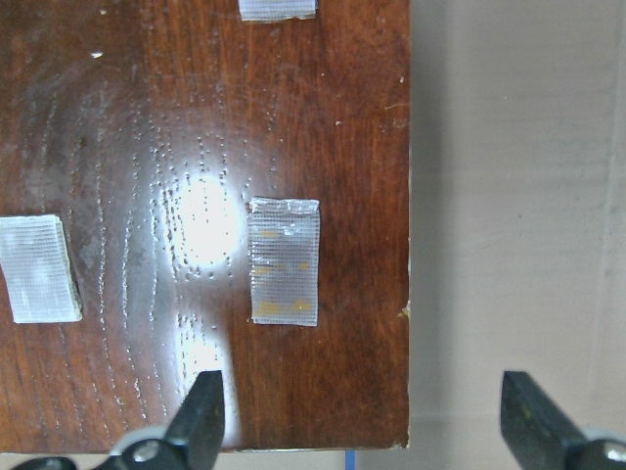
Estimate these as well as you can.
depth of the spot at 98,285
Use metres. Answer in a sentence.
The spot at 98,285 sits 0.199 metres from the camera.
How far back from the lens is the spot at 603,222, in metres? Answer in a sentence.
In this image, the depth of the spot at 603,222 is roughly 0.366 metres.
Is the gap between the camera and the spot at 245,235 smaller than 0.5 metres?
Yep.
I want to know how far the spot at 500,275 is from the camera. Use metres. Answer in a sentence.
The distance between the lens and the spot at 500,275 is 0.377 metres.
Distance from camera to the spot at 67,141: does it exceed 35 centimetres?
Nope.
